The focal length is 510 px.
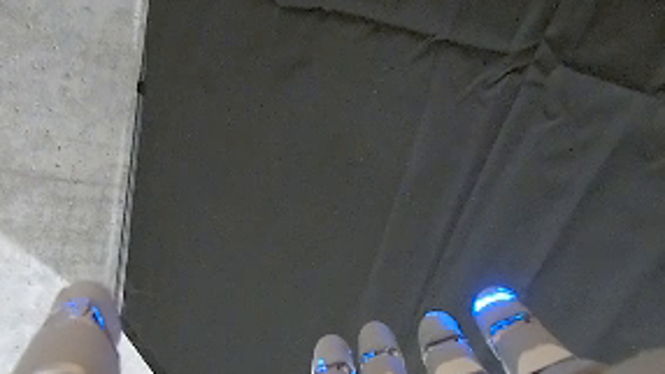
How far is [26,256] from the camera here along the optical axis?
1.04m

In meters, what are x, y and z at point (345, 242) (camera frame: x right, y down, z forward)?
(0.015, 0.078, 0.766)

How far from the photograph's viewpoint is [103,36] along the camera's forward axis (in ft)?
3.41

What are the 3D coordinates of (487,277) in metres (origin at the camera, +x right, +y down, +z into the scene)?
(0.176, 0.102, 0.635)

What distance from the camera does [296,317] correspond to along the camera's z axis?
0.82 metres

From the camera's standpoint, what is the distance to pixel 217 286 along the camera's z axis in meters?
0.96

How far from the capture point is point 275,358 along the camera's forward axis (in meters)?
0.85

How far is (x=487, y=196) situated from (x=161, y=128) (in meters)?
0.69

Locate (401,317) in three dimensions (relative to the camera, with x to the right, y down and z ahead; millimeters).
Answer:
(90, 163, 702)

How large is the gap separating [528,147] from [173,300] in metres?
0.75

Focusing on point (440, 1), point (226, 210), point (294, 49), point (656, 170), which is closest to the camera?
point (656, 170)

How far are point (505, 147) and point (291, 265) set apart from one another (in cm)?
35.8

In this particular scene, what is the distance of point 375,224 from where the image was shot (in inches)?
28.86

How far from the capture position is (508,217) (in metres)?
0.62

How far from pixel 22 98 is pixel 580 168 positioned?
36.17 inches

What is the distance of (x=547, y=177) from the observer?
60.0cm

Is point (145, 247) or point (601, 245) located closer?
point (601, 245)

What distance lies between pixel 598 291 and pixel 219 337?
25.30 inches

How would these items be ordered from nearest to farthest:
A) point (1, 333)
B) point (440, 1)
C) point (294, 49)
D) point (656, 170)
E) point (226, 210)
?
point (656, 170), point (440, 1), point (294, 49), point (226, 210), point (1, 333)

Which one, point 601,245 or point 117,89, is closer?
point 601,245

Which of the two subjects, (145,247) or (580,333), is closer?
(580,333)

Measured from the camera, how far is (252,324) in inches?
35.12

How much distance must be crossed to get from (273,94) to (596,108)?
1.485 ft
